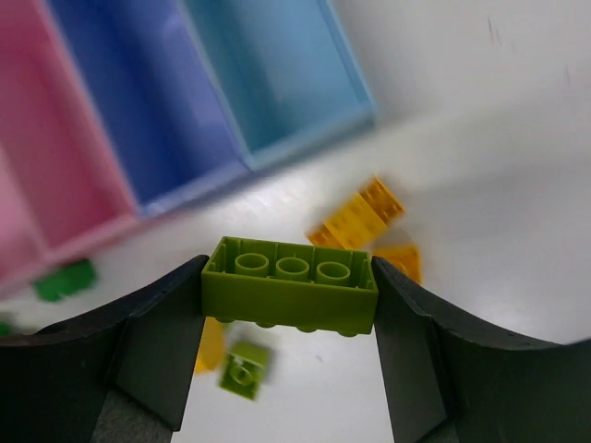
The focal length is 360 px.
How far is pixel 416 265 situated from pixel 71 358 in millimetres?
216

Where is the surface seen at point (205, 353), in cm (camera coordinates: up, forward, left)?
(-9.3, 25.0, 6.8)

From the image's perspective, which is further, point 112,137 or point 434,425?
point 112,137

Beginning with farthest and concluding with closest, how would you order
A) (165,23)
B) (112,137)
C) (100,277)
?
1. (100,277)
2. (165,23)
3. (112,137)

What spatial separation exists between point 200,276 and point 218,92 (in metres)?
0.110

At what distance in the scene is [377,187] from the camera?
241 millimetres

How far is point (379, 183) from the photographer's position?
0.241 meters

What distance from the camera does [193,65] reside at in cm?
26.4

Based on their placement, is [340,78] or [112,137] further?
[340,78]

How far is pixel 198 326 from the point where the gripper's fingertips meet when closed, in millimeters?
42

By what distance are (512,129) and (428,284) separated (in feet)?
0.386

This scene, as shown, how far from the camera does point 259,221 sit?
27.3cm

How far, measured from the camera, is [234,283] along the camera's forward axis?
12.4 cm

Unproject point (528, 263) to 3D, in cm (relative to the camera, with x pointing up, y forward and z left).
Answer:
(-3.0, 24.3, -15.2)

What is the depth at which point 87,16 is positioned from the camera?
0.234 m

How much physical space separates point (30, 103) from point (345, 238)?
0.247 meters

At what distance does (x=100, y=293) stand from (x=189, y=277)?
9.28 inches

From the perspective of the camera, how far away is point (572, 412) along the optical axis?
4.1cm

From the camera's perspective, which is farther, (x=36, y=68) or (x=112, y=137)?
(x=36, y=68)

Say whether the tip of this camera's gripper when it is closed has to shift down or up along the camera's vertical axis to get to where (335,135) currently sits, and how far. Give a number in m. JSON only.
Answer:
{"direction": "up", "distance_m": 0.069}

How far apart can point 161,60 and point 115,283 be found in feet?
0.602

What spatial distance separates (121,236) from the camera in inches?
11.52

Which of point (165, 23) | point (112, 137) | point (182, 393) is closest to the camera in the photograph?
point (182, 393)

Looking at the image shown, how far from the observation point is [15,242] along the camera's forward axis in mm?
313

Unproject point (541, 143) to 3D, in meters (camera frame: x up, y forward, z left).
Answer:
(0.049, 0.233, -0.154)

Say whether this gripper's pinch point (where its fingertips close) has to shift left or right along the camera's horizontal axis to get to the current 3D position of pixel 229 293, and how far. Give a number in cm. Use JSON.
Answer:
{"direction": "left", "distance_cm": 2.0}

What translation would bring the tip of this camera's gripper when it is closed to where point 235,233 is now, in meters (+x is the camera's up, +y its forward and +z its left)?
(0.008, 0.129, 0.046)
